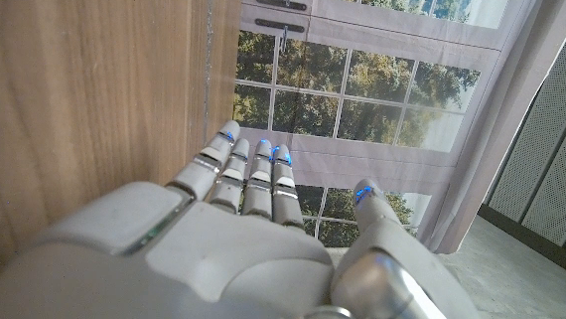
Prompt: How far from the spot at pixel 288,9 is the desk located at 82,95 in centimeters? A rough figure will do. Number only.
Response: 54

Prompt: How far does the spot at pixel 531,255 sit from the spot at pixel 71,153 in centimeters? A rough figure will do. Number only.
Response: 162

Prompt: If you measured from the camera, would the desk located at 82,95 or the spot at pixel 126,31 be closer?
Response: desk located at 82,95

